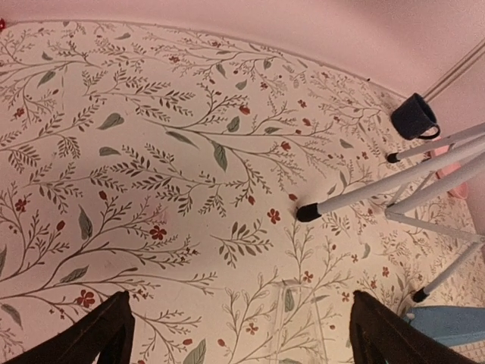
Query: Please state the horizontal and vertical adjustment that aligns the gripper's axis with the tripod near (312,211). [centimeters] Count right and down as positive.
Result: (8.0, 6.7)
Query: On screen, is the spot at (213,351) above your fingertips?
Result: no
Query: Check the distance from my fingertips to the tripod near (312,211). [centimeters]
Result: 20.4
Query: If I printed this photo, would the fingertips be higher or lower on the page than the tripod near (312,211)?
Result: lower
